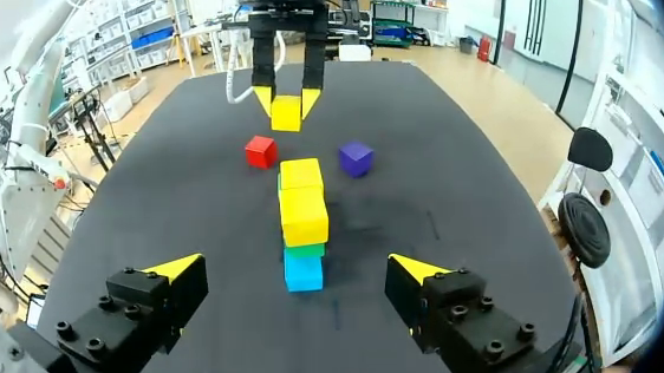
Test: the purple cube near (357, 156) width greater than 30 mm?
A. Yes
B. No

A

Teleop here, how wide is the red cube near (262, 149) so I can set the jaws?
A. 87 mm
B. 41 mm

B

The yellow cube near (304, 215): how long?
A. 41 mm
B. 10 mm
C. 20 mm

A

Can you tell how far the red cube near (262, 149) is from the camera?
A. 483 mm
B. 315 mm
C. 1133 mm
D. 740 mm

B

